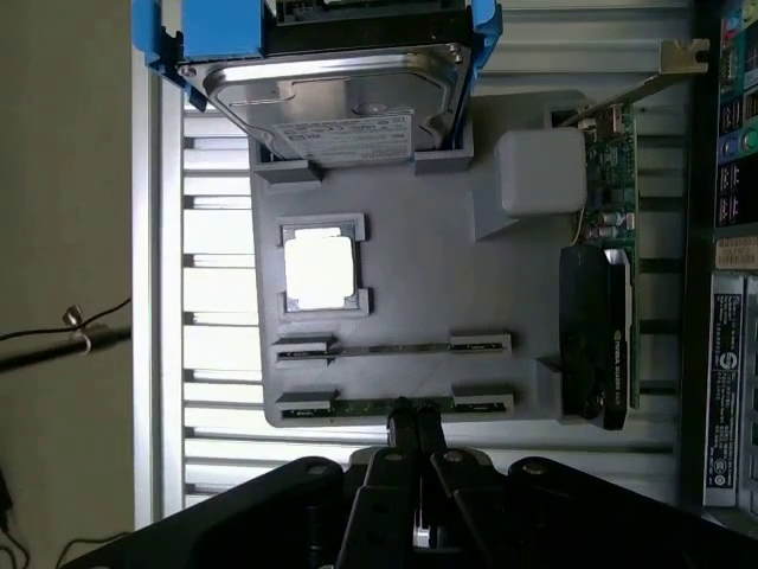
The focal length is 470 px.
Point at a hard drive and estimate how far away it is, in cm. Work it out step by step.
Location: (357, 107)
Edges: (230, 117), (464, 99)
Span in the image = √((464 − 230)² + (117 − 99)²) = 235 px
Physical span ≈ 9.8 cm
Depth = focal length × physical span ÷ span in the image = 470 × 9.8 ÷ 235 = 19.6 cm
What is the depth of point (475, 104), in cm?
29.2
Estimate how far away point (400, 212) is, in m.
0.296
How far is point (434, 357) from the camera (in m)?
0.298
